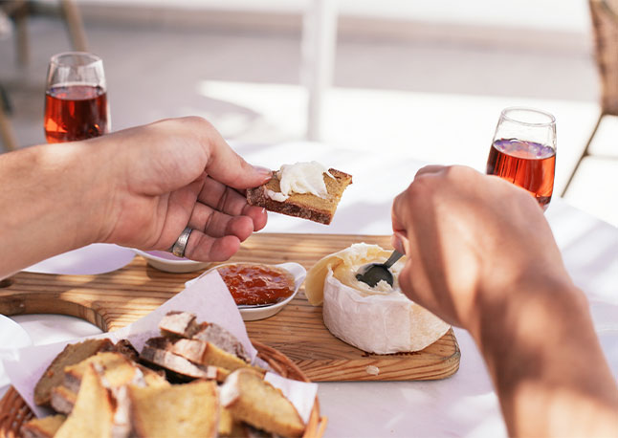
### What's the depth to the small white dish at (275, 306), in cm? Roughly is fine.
Around 88 cm.

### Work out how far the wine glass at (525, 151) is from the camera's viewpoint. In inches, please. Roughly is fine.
36 in.

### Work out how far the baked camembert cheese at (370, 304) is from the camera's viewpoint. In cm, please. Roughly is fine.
Looks like 83 cm.

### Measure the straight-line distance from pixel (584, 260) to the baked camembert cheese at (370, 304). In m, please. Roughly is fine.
Around 0.26 m.

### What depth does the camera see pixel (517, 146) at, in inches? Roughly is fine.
It's about 36 in away.

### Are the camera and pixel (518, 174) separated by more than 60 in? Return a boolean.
False

